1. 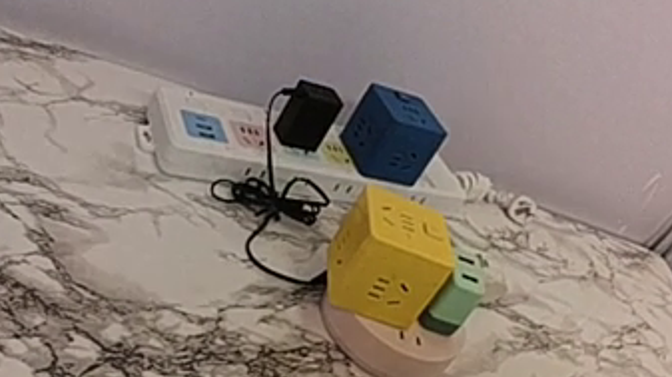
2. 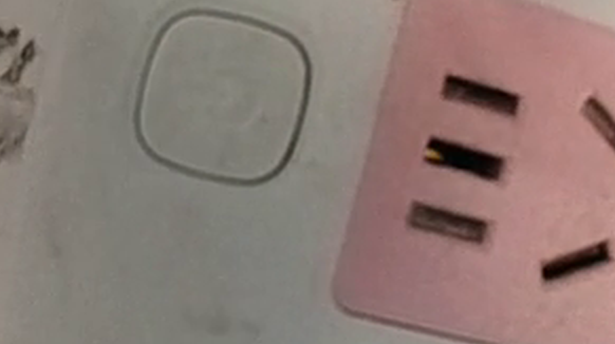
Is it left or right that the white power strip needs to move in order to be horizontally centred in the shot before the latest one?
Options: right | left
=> right
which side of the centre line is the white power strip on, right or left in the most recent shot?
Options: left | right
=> left
